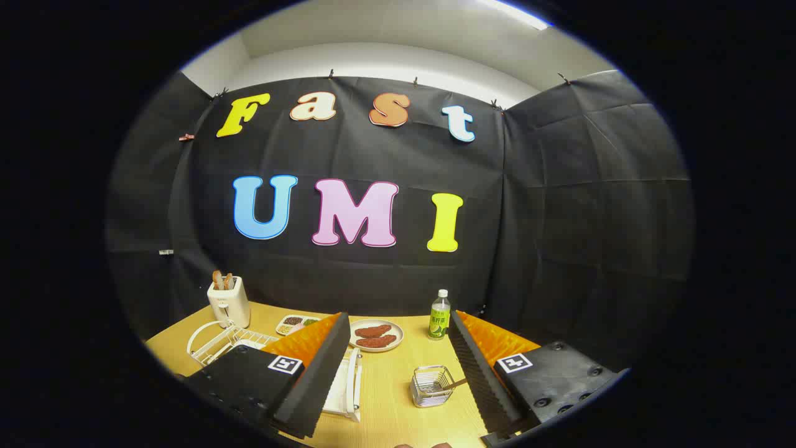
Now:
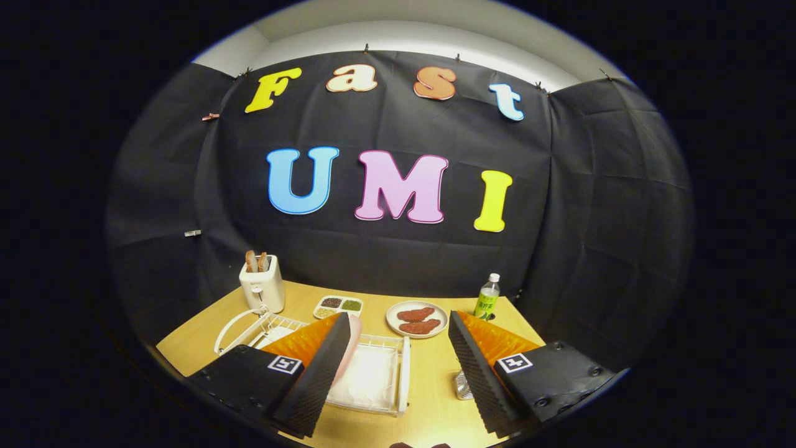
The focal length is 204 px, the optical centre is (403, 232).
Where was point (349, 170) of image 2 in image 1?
[306, 198]
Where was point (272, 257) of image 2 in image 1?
[237, 278]
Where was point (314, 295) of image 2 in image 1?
[276, 314]
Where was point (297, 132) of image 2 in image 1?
[261, 159]
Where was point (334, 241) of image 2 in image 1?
[294, 264]
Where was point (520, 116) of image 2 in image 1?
[471, 137]
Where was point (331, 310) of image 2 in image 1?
[292, 327]
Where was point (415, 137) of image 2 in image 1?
[368, 165]
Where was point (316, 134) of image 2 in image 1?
[278, 162]
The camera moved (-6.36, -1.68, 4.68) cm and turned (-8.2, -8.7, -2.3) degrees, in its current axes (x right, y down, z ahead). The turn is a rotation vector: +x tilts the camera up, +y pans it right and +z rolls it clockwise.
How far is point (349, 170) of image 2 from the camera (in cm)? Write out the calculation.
In image 1: (306, 198)
Lens distortion: too large to triangulate
Estimated depth ≈ 72.9 cm
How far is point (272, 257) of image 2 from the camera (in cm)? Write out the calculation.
In image 1: (237, 278)
Lens distortion: too large to triangulate
Estimated depth ≈ 62.9 cm
